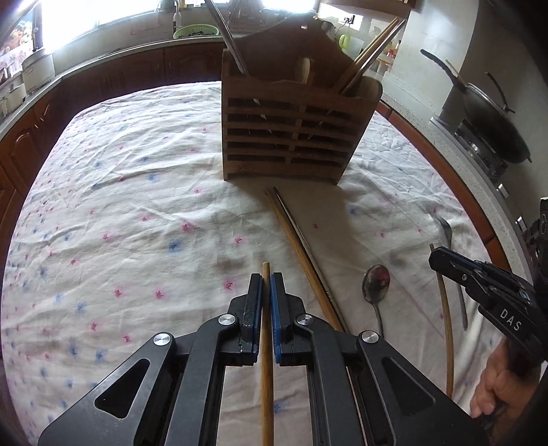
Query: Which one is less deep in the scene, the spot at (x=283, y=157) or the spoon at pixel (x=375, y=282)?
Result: the spoon at pixel (x=375, y=282)
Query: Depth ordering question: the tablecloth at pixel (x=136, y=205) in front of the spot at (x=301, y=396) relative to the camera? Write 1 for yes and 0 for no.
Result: 0
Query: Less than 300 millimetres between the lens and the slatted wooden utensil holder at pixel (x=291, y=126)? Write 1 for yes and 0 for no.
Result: 1
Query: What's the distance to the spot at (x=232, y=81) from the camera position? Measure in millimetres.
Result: about 140 millimetres
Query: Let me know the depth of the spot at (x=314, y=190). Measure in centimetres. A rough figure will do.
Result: about 24 centimetres
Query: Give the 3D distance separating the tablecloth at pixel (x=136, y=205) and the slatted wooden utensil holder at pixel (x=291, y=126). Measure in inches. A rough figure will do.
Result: about 7 inches
